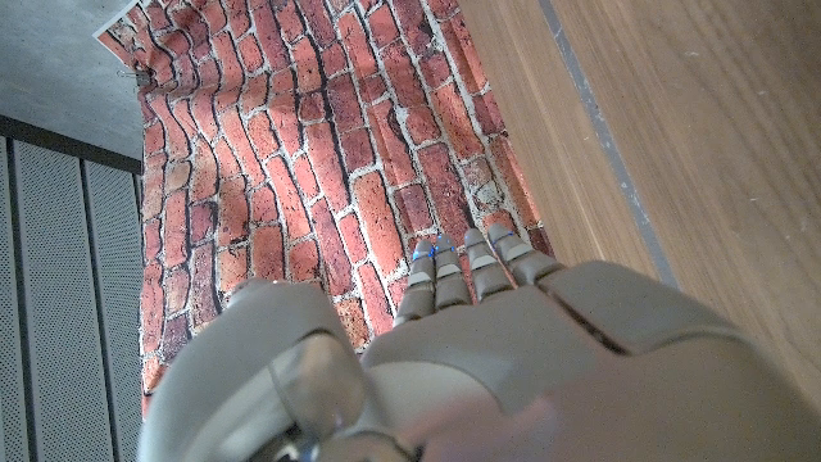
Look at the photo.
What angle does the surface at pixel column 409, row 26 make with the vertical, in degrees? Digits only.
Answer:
6
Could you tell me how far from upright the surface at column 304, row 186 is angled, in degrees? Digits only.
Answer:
25
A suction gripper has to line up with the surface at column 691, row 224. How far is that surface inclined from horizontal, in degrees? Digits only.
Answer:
0
